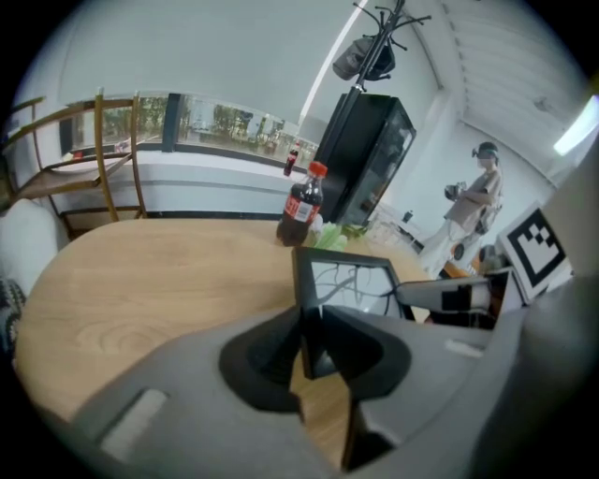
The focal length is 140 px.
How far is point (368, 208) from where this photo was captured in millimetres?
862

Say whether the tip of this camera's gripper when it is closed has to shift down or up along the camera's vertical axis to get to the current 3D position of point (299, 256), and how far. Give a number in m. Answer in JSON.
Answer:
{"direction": "up", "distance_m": 0.033}

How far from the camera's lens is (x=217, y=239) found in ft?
0.690

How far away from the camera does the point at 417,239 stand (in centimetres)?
233.5

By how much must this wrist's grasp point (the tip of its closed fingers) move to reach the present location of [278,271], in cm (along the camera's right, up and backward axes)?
(-4.9, -0.3, -10.1)

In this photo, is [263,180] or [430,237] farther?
[430,237]

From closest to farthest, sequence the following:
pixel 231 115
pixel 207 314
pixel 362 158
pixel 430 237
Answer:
pixel 207 314 → pixel 362 158 → pixel 231 115 → pixel 430 237

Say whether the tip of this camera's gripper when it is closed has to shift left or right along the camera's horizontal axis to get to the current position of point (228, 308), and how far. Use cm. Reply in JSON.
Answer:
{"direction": "left", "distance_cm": 9.6}

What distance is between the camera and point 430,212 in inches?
82.69

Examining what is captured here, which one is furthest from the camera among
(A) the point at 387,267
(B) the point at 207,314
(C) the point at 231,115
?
(C) the point at 231,115

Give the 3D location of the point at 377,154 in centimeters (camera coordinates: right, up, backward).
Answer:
(34.7, 38.8, -58.3)

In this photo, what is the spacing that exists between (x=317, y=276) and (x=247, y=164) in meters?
0.952

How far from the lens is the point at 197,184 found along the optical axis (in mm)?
614

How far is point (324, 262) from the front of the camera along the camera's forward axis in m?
0.138

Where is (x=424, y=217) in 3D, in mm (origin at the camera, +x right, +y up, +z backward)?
(2236, 335, -2187)

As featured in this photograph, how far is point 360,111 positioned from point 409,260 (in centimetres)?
65.7

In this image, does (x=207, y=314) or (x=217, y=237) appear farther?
(x=217, y=237)

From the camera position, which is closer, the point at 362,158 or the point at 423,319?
the point at 423,319

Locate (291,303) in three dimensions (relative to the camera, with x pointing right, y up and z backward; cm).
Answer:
(-1.8, -9.1, -17.6)

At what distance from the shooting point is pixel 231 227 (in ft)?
0.797

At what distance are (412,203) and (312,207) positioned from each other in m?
2.920

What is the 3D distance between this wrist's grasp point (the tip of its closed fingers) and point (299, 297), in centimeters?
1.3

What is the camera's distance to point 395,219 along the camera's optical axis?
111.1 centimetres

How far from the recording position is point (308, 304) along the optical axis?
108 millimetres

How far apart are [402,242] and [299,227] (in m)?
2.348

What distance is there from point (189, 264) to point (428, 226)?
10.418 feet

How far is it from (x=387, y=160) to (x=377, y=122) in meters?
0.216
